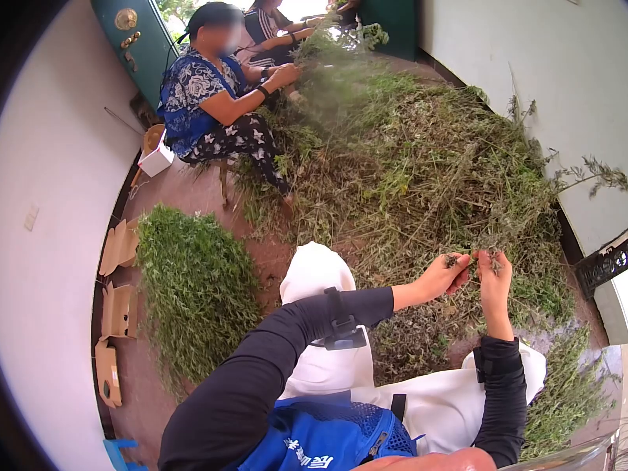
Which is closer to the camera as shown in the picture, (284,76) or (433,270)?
(433,270)

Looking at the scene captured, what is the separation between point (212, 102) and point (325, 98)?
889 millimetres

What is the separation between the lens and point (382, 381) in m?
0.655

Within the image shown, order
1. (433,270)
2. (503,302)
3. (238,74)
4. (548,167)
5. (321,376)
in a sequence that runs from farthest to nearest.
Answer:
(238,74) > (548,167) > (321,376) > (433,270) > (503,302)

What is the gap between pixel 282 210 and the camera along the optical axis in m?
1.160

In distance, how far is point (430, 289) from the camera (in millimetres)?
345

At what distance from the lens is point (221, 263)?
1.015m

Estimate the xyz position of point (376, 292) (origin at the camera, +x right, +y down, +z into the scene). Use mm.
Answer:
(97, 90, 362)

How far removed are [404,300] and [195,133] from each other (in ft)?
3.380

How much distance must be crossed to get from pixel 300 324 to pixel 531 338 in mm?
961

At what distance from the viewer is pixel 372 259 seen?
0.914m

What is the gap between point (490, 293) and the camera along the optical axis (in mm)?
274

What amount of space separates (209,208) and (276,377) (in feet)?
4.272

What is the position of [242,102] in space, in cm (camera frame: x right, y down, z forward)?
(-29.2, -51.3, 80.6)

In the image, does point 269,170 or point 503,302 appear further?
point 269,170

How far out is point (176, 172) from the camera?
5.591 feet

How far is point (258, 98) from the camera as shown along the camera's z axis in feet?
2.718

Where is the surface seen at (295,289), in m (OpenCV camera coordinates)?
(-0.034, 0.094, 0.417)

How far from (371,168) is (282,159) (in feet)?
1.375

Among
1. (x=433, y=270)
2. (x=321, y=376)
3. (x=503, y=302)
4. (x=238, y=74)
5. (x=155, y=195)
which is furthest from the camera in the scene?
(x=155, y=195)

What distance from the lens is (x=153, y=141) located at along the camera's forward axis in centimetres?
173.8

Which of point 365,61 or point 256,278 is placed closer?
point 256,278

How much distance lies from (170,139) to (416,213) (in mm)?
1169
